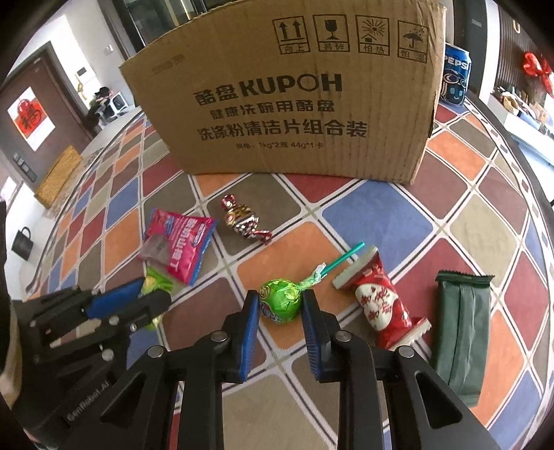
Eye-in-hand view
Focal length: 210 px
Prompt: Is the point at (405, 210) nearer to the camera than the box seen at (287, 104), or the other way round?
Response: The box seen at (287, 104).

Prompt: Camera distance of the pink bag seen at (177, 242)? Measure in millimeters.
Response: 155 mm.

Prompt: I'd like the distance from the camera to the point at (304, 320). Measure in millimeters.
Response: 103 mm.

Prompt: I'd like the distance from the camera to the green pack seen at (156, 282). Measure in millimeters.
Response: 131 mm.

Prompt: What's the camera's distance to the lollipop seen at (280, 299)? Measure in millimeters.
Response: 104 mm.

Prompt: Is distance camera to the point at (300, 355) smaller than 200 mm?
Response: Yes.

